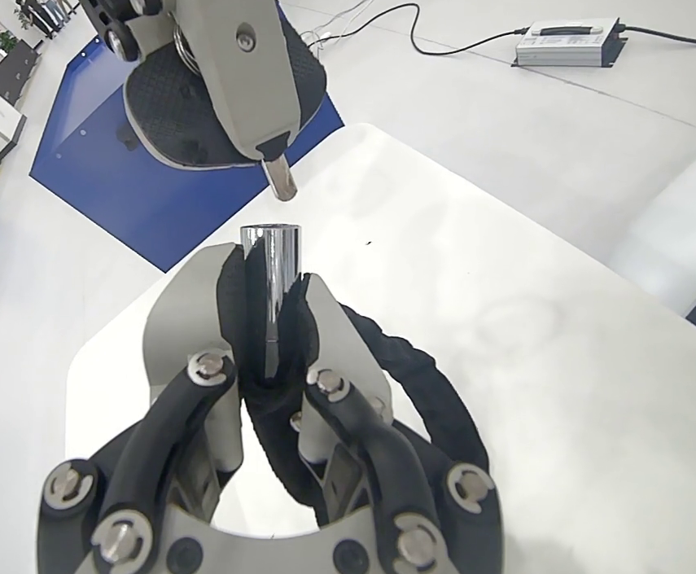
> depth check: point (436, 29) vs point (278, 118), which is farther
Options: point (278, 118) | point (436, 29)
point (436, 29)
> the depth at point (10, 458)?
Options: 0.9 m | 1.4 m
1.4 m
> Could you estimate how far point (645, 12) is from the camera?
Options: 1.3 m | 2.6 m | 5.3 m
1.3 m
> I'm trying to figure out if point (416, 92) or the chrome lock at pixel (270, 270) is closer to the camera. Which?
Options: the chrome lock at pixel (270, 270) | point (416, 92)
the chrome lock at pixel (270, 270)
> How far does point (357, 17) lie from the point of view of this shot?
Options: 2.9 m | 2.0 m
2.0 m
> Quick one: depth of point (628, 371)?
Options: 0.3 m | 0.2 m
0.3 m
> distance point (436, 29) and the chrome lock at pixel (270, 270)
Options: 1.9 m | 1.1 m | 0.6 m
1.9 m
> How far apart are point (357, 17) and point (416, 92) in real space, point to point?
Options: 0.9 m | 5.8 m | 1.6 m | 3.1 m
0.9 m
